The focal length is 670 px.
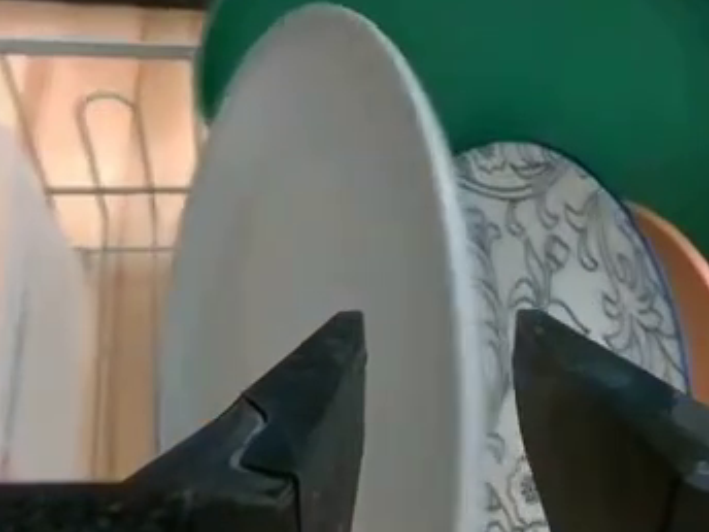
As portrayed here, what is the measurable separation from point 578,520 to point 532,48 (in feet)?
0.682

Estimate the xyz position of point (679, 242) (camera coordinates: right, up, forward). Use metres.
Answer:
(0.122, 0.009, 0.244)

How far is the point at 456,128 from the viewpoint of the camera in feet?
0.928

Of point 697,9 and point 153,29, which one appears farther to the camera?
point 153,29

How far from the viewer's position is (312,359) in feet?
0.284

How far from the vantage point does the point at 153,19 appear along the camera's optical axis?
0.476 meters

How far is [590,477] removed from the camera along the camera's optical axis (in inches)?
2.99

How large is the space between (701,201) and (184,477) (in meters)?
0.266

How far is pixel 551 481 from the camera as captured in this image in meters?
0.089

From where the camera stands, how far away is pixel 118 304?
1.252ft

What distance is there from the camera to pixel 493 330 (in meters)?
0.285

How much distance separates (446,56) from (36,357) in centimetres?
20.4

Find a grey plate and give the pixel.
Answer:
[297,215]

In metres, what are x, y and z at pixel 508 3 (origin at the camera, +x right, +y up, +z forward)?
(0.057, 0.096, 0.238)

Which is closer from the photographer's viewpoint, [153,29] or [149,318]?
[149,318]

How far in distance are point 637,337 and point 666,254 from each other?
4.9 centimetres

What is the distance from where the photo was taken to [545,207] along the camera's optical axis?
10.31 inches

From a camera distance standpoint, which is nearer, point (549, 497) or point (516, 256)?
point (549, 497)
